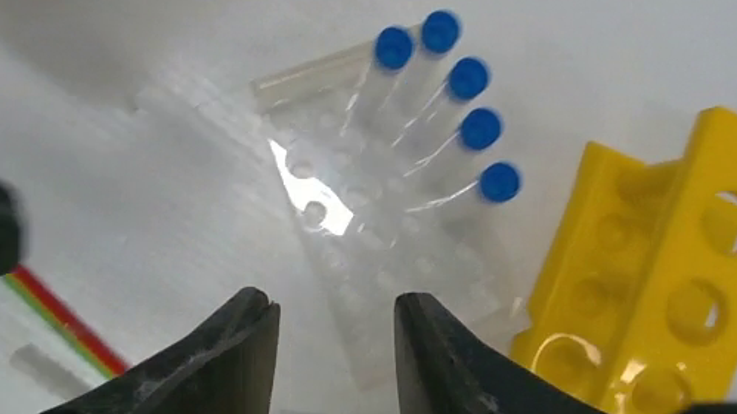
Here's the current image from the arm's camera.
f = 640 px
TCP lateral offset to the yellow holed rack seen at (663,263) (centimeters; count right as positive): 10.5
